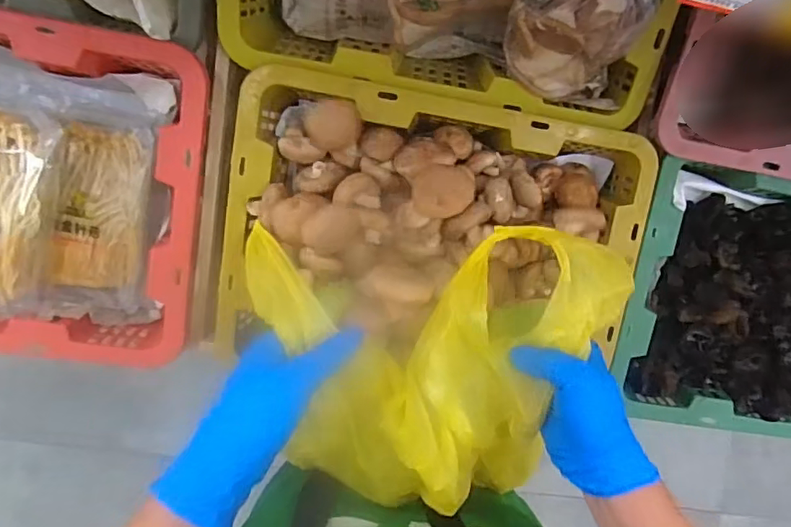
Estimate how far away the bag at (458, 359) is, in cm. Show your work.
Edge pixels: (244, 282), (632, 282)
Real span ≈ 30.7 cm
Span in pixels = 632 - 244 = 388 px
Focal length ≈ 550 px
Distance = focal length × real span / span in pixels = 550 × 30.7 / 388 = 43.5 cm
